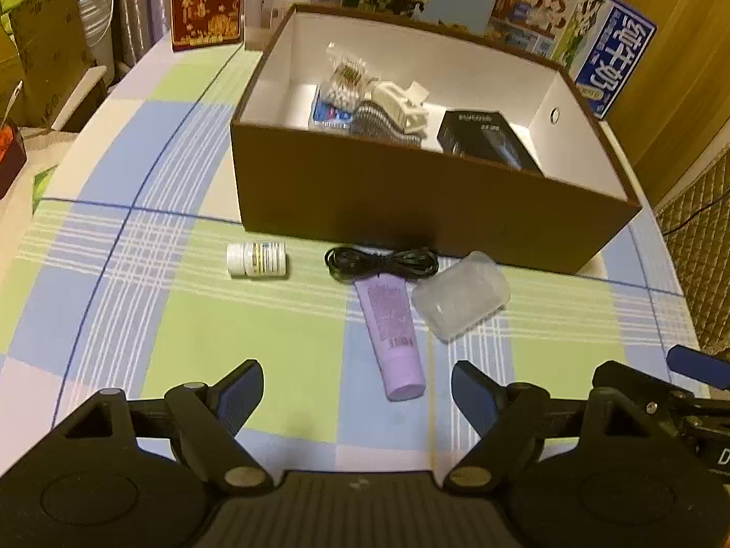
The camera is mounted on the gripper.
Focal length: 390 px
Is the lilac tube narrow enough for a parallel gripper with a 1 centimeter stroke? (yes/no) no
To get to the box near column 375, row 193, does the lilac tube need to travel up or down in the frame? up
